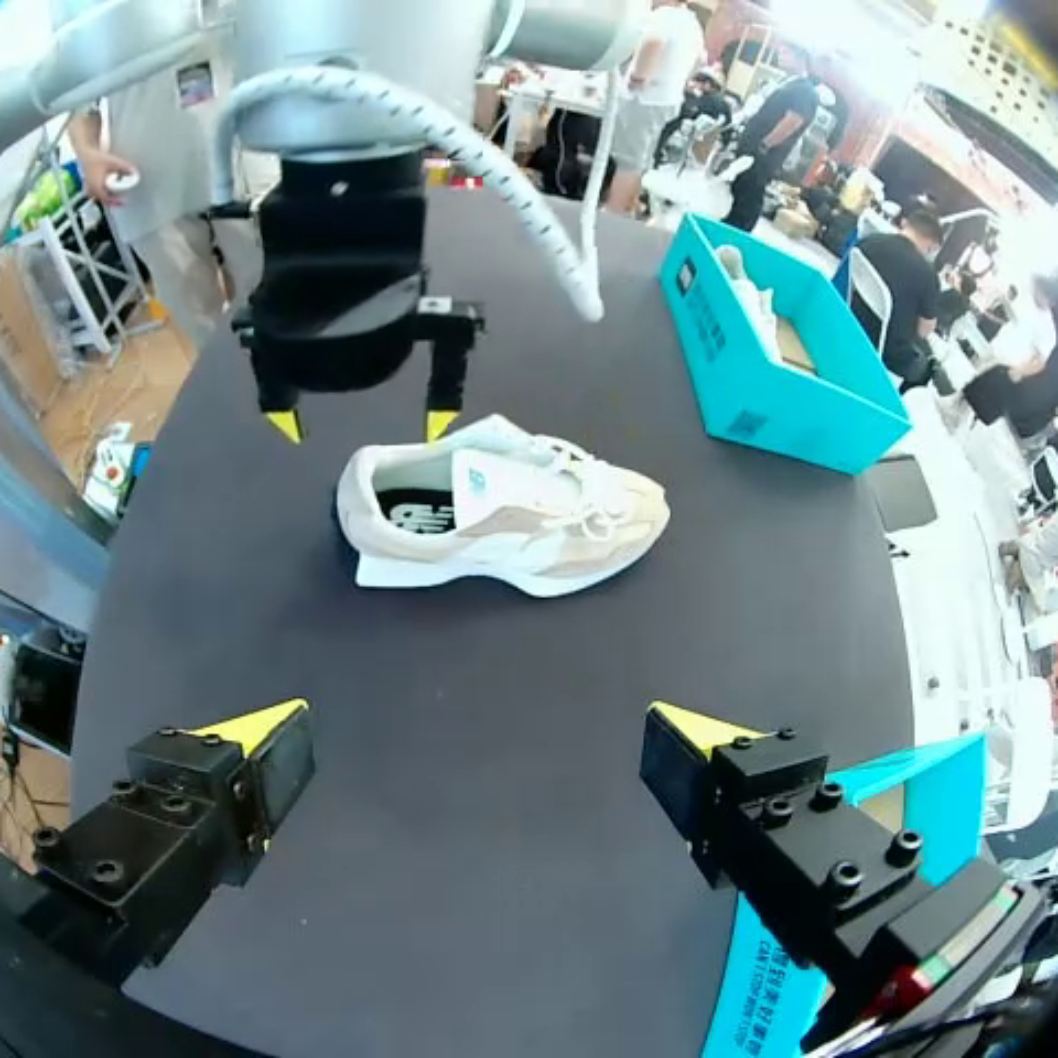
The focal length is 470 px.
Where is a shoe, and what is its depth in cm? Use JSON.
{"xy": [508, 505], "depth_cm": 32.6}
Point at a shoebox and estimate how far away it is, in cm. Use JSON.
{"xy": [823, 406], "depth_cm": 42.3}
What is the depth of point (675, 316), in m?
0.59
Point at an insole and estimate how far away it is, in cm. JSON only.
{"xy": [415, 508], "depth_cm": 37.7}
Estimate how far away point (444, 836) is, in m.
0.31
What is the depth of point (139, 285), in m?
1.48
